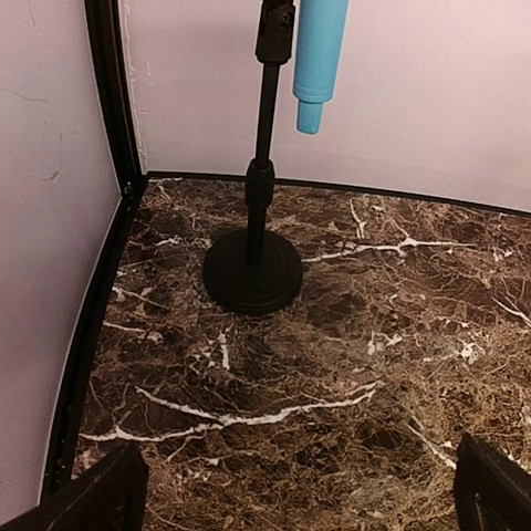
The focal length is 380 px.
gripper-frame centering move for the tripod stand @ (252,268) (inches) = left by 2 / down by 3
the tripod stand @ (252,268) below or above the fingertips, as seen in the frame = above
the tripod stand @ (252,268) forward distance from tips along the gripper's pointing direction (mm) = 301
